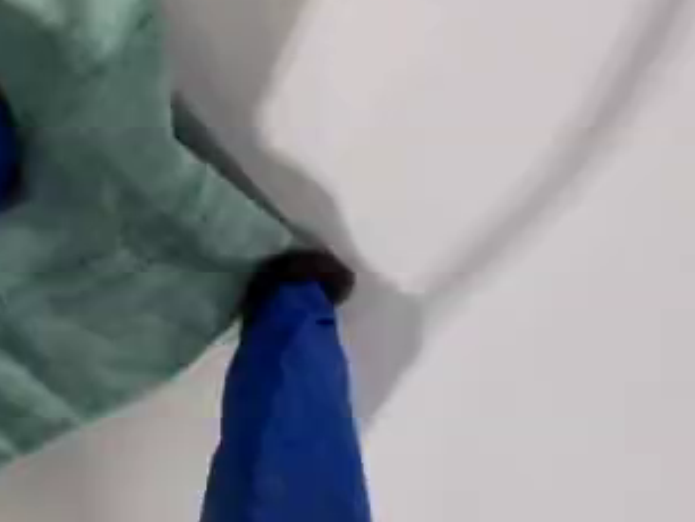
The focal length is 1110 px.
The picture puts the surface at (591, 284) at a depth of 17.7 cm.
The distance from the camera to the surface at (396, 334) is 18.6 cm.
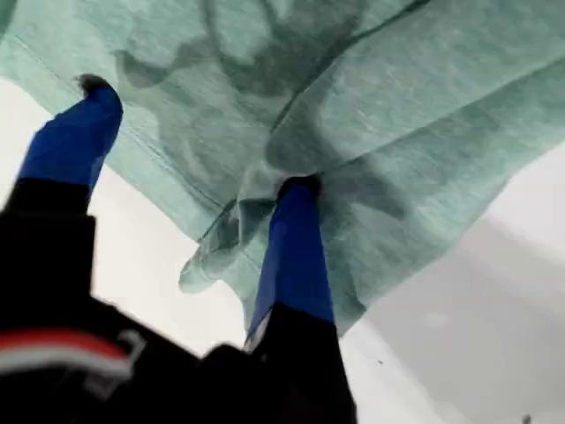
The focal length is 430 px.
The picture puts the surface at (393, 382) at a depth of 18.2 cm.
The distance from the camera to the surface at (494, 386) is 16.0 cm.
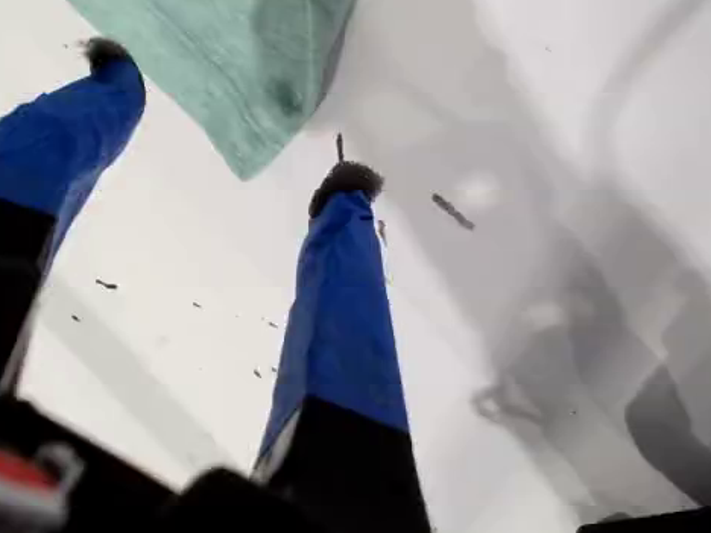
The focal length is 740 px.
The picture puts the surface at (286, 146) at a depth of 22.8 cm.
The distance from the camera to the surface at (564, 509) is 26.6 cm.
